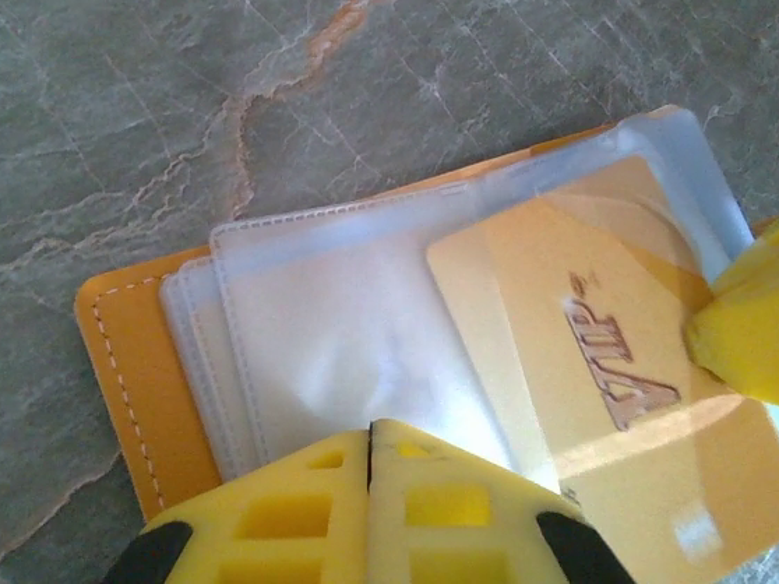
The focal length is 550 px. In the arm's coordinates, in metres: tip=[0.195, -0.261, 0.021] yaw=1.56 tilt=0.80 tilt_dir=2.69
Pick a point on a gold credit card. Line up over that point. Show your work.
Gold credit card: at (588, 375)
Where the gripper would land: (351, 446)
Gap right in the image: about 0.045 m
Gap up in the image: about 0.013 m
Image right, in the arm's axes = (cos(yaw), sin(yaw)) = (cos(1.56), sin(1.56)) = (0.011, 1.000)
Image up, in the arm's axes = (-sin(yaw), cos(yaw)) = (-1.000, 0.011)
Move = gap right * image right + gap up * image up = 0.045 * (0.011, 1.000) + 0.013 * (-1.000, 0.011) = (-0.013, 0.045) m
Target = tip + move = (0.195, -0.261) + (-0.013, 0.045) = (0.182, -0.216) m
Length of the move = sqrt((-0.013)^2 + 0.045^2) = 0.047 m
Lined up before the move (within 0.02 m)? 0.047 >= 0.02, so no
